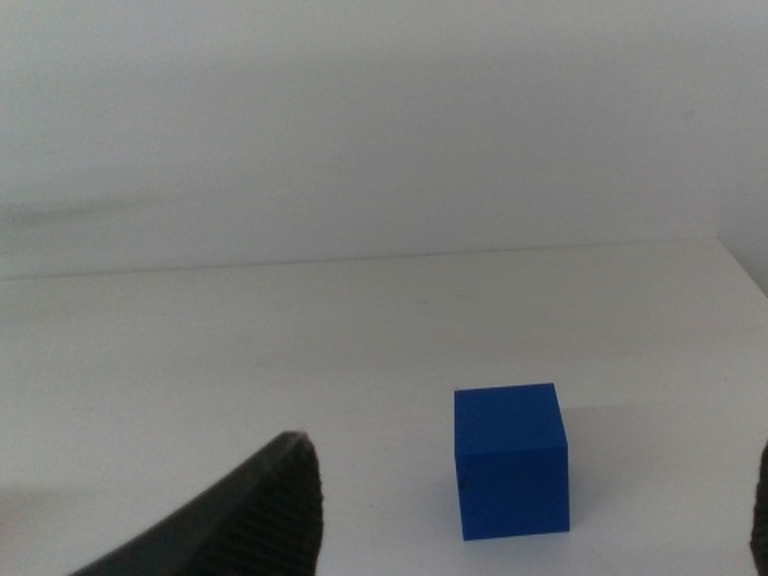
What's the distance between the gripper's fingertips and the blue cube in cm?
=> 19.9 cm
